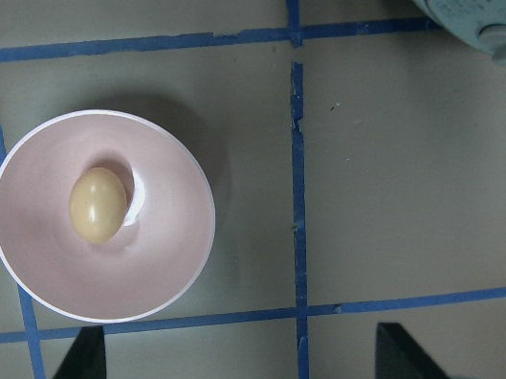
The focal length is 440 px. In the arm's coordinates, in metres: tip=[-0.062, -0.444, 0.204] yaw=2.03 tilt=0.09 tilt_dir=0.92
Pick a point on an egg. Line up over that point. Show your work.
Egg: pixel (99, 202)
Going straight down, the gripper lands at: (213, 222)
Offset right in the image ≈ -0.082 m
Offset up in the image ≈ 0.009 m
Image right, in the arm's axes = (cos(yaw), sin(yaw)) = (cos(2.03), sin(2.03)) = (-0.443, 0.896)
Image up, in the arm's axes = (-sin(yaw), cos(yaw)) = (-0.896, -0.443)
Move = offset right * image right + offset up * image up = -0.082 * (-0.443, 0.896) + 0.009 * (-0.896, -0.443) = (0.028, -0.077) m
Target = tip + move = (-0.062, -0.444) + (0.028, -0.077) = (-0.034, -0.521) m
Distance to move = sqrt(0.028^2 + (-0.077)^2) = 0.082 m
Already lined up (within 0.02 m)? 0.082 >= 0.02, so no
